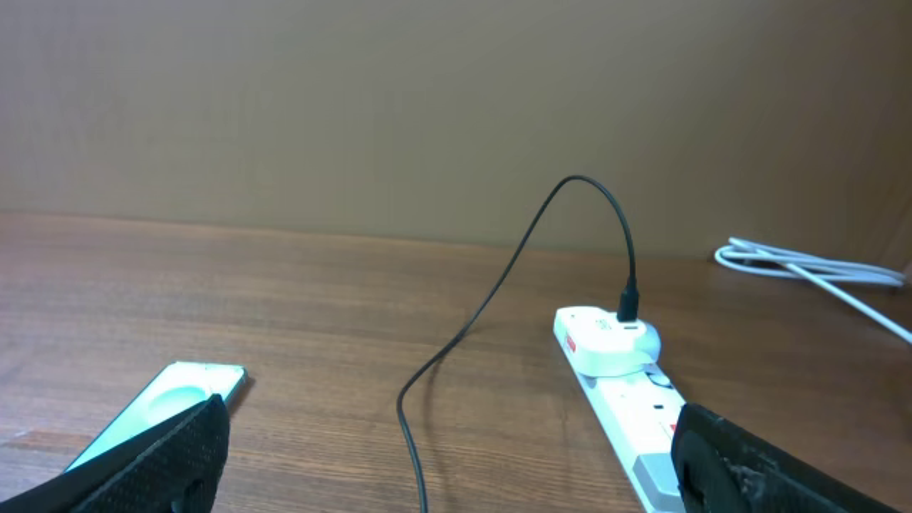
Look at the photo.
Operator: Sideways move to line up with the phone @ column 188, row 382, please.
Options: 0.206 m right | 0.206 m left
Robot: 0.206 m left
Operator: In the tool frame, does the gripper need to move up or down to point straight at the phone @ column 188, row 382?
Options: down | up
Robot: down
